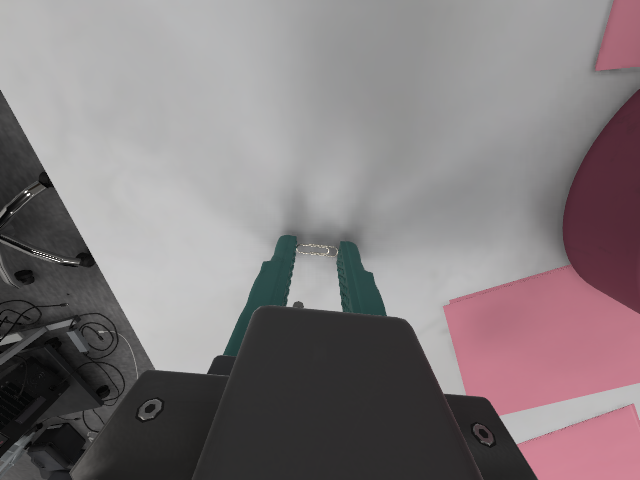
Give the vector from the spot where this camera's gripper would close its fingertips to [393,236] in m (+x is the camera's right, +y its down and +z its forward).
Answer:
(0.051, -0.009, 0.001)

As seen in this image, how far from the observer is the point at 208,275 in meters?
0.18

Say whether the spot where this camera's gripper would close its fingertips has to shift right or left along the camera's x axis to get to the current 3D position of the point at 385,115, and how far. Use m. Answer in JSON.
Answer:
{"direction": "right", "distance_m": 0.038}

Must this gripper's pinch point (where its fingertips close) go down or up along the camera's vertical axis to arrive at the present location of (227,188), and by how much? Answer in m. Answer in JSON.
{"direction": "up", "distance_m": 0.038}

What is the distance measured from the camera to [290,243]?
0.500ft

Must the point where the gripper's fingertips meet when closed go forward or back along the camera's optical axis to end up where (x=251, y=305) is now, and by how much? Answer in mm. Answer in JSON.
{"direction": "back", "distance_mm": 72}

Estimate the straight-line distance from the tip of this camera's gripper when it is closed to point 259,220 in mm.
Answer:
42

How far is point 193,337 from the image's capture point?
205 mm

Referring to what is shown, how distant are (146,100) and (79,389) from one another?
5.534ft

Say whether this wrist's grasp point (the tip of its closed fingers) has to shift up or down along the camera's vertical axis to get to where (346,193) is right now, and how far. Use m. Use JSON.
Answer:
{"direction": "up", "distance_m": 0.035}

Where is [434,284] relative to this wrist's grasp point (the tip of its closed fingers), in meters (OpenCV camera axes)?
(0.085, 0.026, 0.016)

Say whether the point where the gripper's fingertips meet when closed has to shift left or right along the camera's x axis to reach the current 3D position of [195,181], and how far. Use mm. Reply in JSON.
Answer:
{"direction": "left", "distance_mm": 74}

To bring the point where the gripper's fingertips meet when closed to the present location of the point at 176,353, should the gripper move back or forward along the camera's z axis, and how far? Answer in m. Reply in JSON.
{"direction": "forward", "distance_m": 0.043}

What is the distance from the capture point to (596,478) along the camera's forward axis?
286 mm

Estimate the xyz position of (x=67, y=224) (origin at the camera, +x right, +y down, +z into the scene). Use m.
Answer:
(-0.962, -0.059, 0.973)

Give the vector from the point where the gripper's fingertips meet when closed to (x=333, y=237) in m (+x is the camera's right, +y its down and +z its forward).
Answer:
(0.011, -0.008, 0.002)

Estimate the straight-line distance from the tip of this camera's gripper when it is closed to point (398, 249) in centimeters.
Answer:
5.5

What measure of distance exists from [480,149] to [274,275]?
0.14 m

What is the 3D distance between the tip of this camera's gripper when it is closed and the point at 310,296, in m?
0.04

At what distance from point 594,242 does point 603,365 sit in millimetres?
149
